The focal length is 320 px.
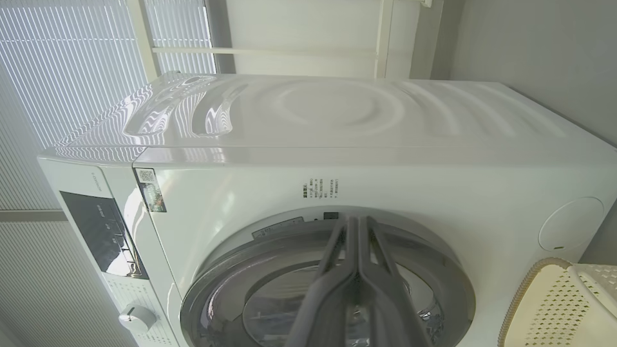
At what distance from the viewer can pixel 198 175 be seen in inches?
16.79

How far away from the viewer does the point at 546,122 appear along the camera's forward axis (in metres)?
0.549

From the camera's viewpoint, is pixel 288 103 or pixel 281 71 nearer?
pixel 288 103

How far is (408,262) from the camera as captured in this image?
0.432 metres

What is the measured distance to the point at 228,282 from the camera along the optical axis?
0.479 m

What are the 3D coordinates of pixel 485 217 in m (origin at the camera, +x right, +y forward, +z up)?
(0.268, 0.450, -0.065)

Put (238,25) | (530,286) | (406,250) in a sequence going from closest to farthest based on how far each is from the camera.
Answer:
(406,250) → (530,286) → (238,25)

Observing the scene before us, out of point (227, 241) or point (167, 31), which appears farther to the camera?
point (167, 31)

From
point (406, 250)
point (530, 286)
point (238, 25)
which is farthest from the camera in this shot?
point (238, 25)

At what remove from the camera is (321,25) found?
1.287 meters

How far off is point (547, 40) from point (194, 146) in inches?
29.26

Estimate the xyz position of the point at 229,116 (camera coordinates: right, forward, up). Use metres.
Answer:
(-0.133, 0.564, 0.096)

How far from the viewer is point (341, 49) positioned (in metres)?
1.323

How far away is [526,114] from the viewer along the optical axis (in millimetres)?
588

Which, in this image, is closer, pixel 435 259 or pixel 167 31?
pixel 435 259

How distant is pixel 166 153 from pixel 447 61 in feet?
3.406

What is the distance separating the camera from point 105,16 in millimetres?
1300

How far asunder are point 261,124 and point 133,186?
7.99 inches

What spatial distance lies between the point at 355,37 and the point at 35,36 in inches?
48.51

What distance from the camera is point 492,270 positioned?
1.659 ft

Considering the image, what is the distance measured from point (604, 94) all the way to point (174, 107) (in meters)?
0.764

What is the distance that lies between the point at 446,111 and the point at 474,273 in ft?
1.018

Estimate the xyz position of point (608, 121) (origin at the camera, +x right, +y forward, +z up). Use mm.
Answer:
(511, 483, 93)
